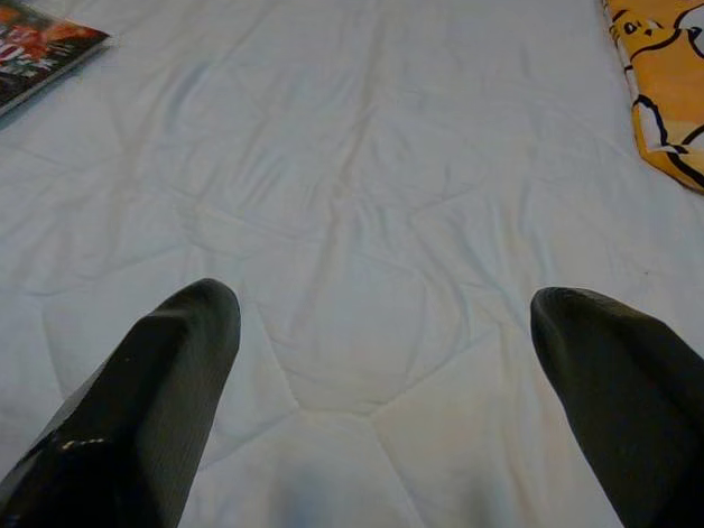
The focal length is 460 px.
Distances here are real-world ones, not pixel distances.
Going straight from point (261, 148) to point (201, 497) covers 22.2 cm.
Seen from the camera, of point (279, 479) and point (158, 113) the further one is point (158, 113).
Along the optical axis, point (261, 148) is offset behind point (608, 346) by 24.7 cm.
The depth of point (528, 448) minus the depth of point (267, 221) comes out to -7.1 cm.
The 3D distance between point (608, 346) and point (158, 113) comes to 35.3 cm.
